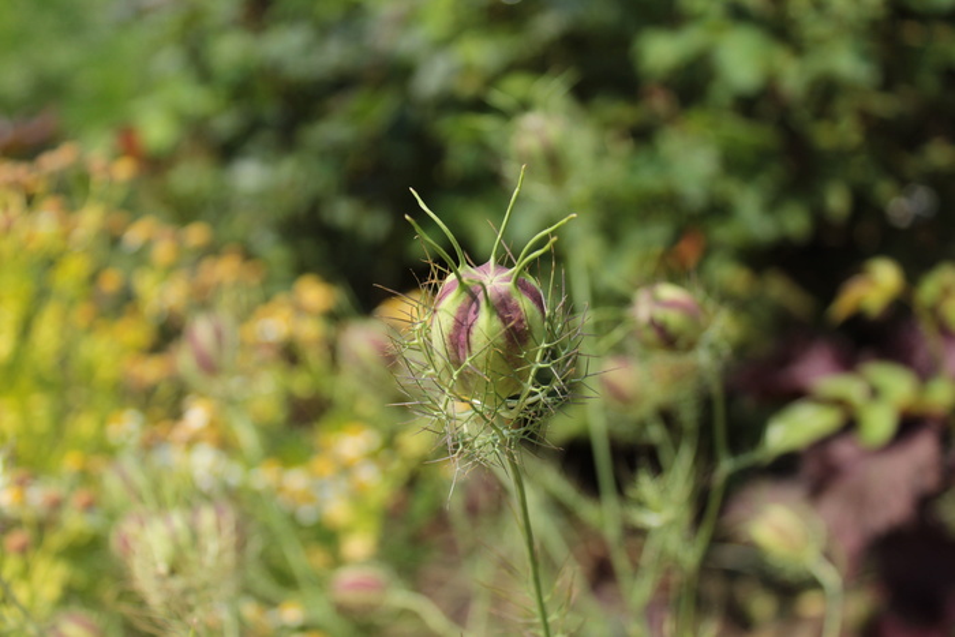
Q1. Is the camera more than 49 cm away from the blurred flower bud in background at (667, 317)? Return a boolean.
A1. false

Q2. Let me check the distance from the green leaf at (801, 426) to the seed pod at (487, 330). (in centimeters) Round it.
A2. 21 cm

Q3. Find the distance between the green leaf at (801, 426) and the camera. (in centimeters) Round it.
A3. 46 cm

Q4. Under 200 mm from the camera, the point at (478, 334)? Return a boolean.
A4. false

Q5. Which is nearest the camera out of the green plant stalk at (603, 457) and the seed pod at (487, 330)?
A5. the seed pod

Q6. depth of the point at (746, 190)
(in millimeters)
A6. 686 mm

